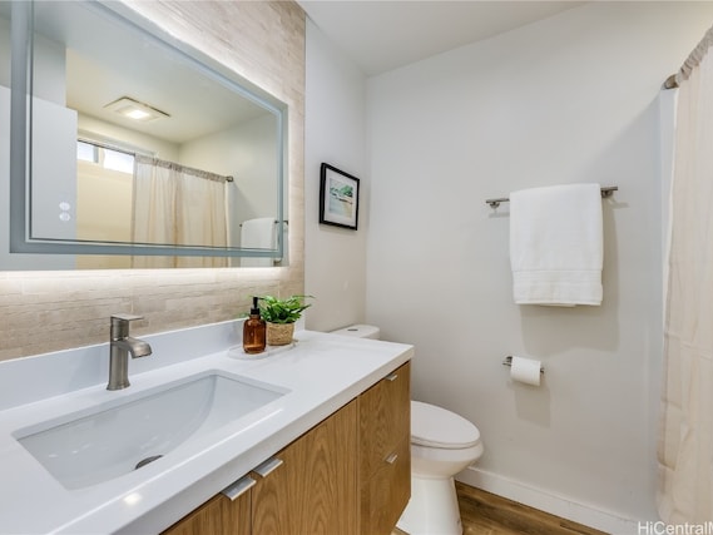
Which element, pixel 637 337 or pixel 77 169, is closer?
pixel 77 169

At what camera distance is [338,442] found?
0.78 metres

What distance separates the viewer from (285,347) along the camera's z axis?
1137 mm

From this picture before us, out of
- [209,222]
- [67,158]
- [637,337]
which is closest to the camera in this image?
[67,158]

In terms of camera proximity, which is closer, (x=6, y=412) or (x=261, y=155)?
(x=6, y=412)

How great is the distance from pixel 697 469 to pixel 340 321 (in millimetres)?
1388

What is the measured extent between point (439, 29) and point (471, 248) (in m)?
1.11

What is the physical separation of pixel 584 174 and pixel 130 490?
6.15 ft

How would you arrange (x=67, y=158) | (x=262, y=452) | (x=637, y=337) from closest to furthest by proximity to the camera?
1. (x=262, y=452)
2. (x=67, y=158)
3. (x=637, y=337)

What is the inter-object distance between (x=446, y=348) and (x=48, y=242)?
1710 mm

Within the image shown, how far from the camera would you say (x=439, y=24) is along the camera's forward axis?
64.4 inches

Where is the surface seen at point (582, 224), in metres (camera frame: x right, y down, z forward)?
(0.96, -0.18, 1.47)

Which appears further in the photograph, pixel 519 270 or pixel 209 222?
pixel 519 270

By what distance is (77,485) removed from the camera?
59cm

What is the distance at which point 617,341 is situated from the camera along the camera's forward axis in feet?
4.87

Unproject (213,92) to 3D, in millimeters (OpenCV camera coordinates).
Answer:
(-492, -600, 1107)

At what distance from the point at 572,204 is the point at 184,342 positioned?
63.5 inches

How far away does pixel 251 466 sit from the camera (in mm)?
543

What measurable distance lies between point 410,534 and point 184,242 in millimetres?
1483

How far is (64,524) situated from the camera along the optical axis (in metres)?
0.36

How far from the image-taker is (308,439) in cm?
68

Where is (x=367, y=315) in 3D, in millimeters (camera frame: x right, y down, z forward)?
(65, 299, 2083)

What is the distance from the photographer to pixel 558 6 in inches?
61.3
